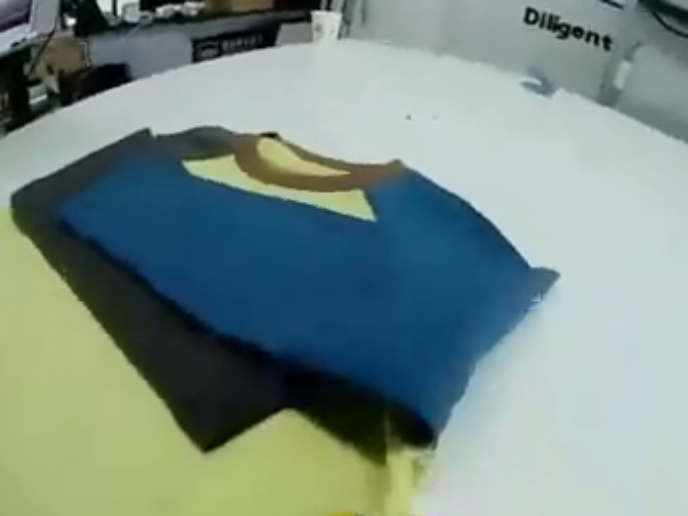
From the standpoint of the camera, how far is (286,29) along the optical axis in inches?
89.44

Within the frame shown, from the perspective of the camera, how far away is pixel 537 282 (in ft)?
0.721

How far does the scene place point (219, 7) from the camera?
77.37 inches

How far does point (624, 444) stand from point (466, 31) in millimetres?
2754

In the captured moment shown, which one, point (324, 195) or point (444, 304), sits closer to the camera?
point (444, 304)

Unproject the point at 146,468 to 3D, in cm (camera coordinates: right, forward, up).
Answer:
(-7.2, 12.7, -7.2)

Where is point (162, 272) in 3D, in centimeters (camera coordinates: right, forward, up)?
(-9.4, 20.8, -0.5)

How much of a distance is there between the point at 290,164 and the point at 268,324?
170 mm

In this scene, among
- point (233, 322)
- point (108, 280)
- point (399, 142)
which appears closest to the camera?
point (233, 322)

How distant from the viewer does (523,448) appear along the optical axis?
14.4 cm

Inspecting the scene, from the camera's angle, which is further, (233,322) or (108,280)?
(108,280)

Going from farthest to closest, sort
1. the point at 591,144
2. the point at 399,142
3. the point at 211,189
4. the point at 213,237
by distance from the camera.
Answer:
the point at 591,144 > the point at 399,142 > the point at 211,189 > the point at 213,237

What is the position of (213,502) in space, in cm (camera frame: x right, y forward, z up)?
(-4.5, 12.0, -7.9)

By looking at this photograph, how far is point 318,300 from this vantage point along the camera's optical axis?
194mm

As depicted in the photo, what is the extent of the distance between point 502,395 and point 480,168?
24.5 cm

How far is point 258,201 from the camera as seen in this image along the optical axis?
10.63 inches

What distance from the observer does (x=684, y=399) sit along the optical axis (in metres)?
0.162

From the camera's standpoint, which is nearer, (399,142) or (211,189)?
(211,189)

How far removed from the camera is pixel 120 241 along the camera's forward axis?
22.6 centimetres

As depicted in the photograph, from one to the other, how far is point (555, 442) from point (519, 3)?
271.7cm

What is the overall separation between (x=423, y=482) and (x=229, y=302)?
0.116 metres

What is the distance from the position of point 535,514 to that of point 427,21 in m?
2.641

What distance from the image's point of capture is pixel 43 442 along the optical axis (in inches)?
5.04
